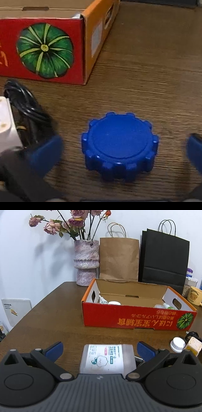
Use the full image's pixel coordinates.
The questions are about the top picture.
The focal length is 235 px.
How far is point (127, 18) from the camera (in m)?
0.387
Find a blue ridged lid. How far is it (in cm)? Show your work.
Position in the image: (120, 145)
Edge pixels: (81, 145), (158, 148)
Span in pixels = √((158 - 81)² + (148 - 145)²) = 77 px
True span ≈ 5.2 cm
Distance from the camera = focal length × true span / span in pixels = 235 × 5.2 / 77 = 15.9 cm
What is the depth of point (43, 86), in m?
0.223
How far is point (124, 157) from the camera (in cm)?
14.2
